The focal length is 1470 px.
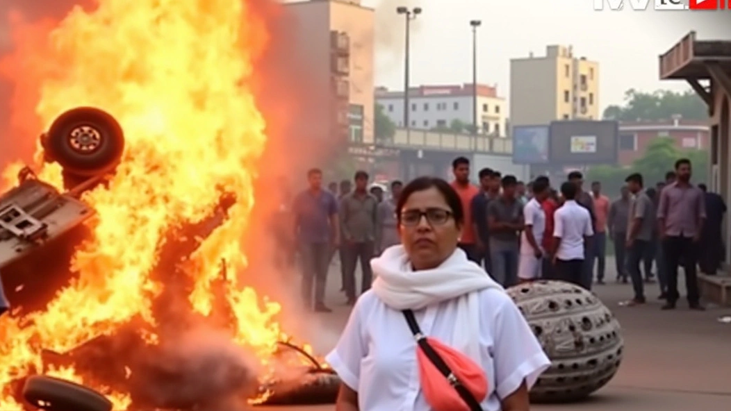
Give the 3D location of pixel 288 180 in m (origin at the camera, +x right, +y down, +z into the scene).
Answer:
(-0.75, -0.25, 14.26)

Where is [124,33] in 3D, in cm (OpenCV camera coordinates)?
(-186, -133, 1132)

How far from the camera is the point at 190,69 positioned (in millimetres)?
11117

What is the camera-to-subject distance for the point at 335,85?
14.8m

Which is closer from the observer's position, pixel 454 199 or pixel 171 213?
pixel 454 199

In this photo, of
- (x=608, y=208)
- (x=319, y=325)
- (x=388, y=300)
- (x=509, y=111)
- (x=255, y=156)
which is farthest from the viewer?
(x=509, y=111)

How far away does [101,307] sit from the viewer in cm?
1008

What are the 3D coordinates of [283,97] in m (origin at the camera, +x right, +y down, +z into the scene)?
(-0.70, -0.92, 12.47)

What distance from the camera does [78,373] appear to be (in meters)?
9.70

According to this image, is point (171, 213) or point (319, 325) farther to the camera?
point (319, 325)

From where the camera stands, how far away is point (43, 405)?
9.17 m

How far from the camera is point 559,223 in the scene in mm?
15218

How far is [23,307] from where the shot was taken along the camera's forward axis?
10.0 metres

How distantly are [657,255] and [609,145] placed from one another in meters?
41.2

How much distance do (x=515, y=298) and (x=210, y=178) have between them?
7.74 ft

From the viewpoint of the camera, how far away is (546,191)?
54.4ft

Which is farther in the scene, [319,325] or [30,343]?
[319,325]

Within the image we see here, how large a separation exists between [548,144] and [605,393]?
172 feet

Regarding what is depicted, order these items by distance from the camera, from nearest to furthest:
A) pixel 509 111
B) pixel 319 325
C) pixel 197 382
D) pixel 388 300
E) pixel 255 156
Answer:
pixel 388 300, pixel 197 382, pixel 255 156, pixel 319 325, pixel 509 111

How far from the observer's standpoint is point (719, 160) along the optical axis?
2140cm

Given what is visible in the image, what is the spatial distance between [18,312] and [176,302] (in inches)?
42.5

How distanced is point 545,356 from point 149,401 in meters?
6.06

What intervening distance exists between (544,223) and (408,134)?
36.4m
